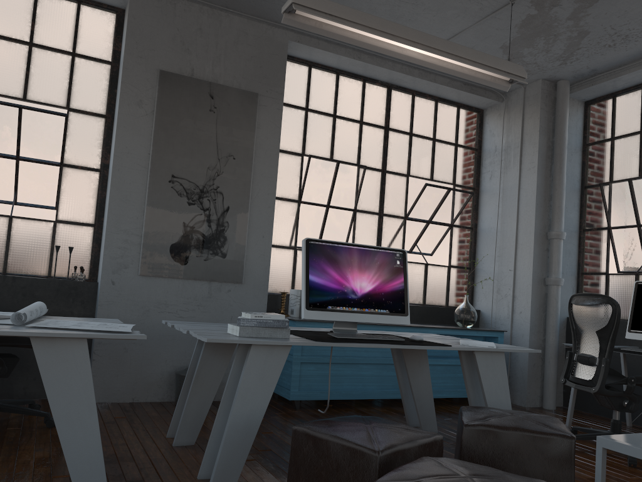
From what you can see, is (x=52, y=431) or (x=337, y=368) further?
(x=337, y=368)

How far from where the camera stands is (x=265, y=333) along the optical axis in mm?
2771

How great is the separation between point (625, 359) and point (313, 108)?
3.62 meters

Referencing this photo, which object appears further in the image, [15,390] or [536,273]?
[536,273]

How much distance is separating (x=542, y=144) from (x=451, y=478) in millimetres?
4672

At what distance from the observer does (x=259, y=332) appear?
109 inches

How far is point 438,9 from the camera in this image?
443 cm

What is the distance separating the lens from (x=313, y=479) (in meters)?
2.12

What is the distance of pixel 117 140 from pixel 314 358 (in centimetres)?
230

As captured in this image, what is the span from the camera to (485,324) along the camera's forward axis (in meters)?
5.97

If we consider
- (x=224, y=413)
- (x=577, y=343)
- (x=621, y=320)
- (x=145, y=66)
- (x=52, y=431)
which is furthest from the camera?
(x=621, y=320)

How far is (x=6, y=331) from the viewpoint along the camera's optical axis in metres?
2.14

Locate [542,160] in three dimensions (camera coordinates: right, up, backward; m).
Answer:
(2.22, 0.96, -5.57)

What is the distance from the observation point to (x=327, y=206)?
5427 mm

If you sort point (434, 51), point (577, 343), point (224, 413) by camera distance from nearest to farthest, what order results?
point (224, 413) → point (434, 51) → point (577, 343)

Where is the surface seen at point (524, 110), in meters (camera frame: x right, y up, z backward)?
(2.11, 1.51, -5.77)

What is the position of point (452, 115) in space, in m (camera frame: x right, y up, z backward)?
(1.46, 1.56, -6.17)

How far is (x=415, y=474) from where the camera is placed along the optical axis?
170 cm

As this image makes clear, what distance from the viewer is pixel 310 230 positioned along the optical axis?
17.9ft

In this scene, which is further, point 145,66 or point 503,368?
point 145,66

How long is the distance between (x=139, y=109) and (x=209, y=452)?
2.83 meters

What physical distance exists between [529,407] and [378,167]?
2784 mm

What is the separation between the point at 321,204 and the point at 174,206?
1.52 meters
